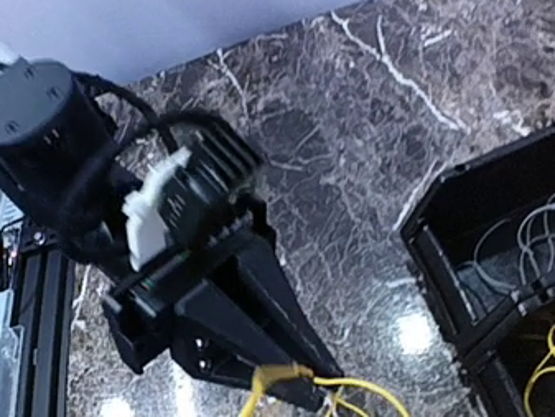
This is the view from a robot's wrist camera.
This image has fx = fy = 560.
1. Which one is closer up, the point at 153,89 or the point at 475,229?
The point at 475,229.
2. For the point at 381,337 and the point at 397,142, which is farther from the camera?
The point at 397,142.
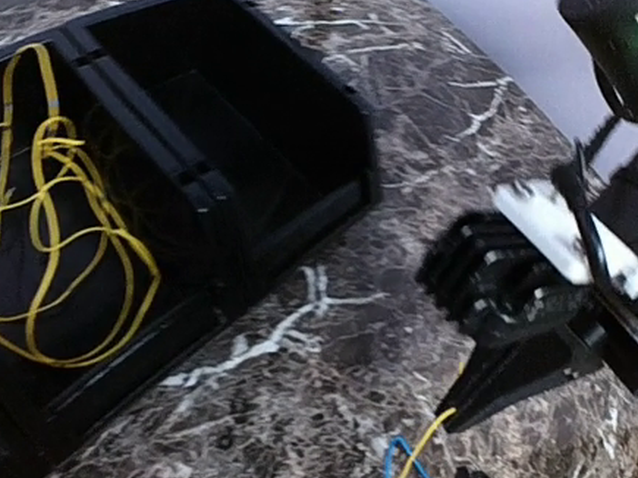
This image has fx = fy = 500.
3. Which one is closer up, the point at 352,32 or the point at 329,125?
The point at 329,125.
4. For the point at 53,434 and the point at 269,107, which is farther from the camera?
The point at 269,107.
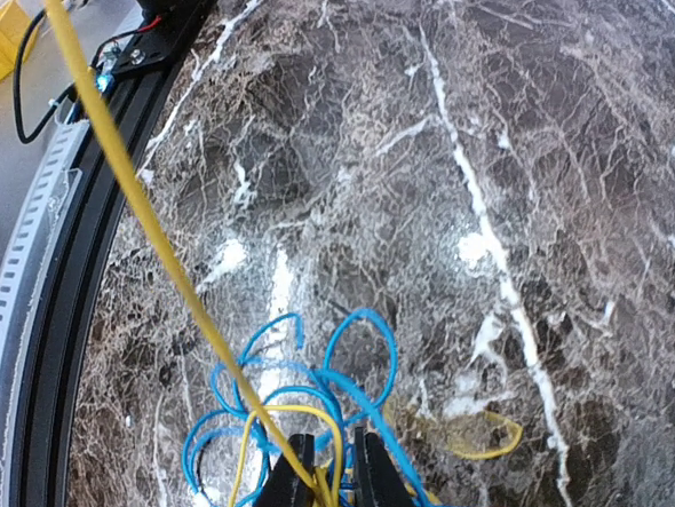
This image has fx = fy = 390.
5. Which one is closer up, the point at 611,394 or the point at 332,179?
The point at 611,394.
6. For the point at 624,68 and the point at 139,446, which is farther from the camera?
The point at 624,68.
